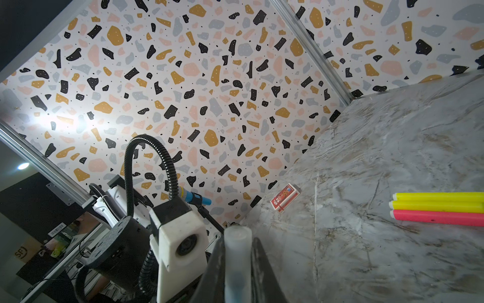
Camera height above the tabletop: 0.306 m
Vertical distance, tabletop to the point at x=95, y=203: 0.380 m
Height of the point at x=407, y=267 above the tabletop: 0.000 m
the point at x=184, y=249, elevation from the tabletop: 0.261 m
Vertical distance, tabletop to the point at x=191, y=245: 0.258 m
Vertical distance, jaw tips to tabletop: 0.255 m
